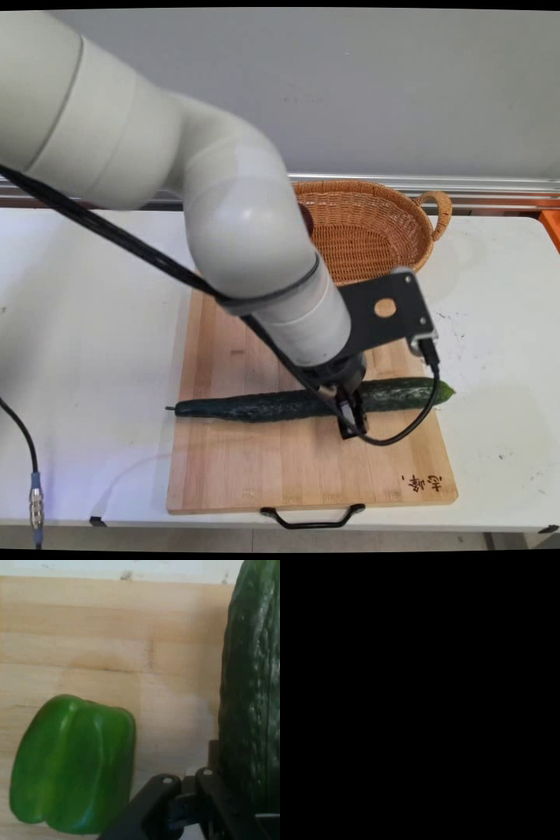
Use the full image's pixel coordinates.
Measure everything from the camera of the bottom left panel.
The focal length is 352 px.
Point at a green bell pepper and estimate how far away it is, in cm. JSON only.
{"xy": [72, 763], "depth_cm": 20.0}
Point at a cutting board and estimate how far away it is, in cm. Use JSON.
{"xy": [116, 648], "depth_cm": 26.6}
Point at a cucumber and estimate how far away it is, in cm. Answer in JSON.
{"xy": [265, 688], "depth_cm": 14.5}
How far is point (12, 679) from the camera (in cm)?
27.3
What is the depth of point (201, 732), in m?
0.255
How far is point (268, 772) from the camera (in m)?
0.147
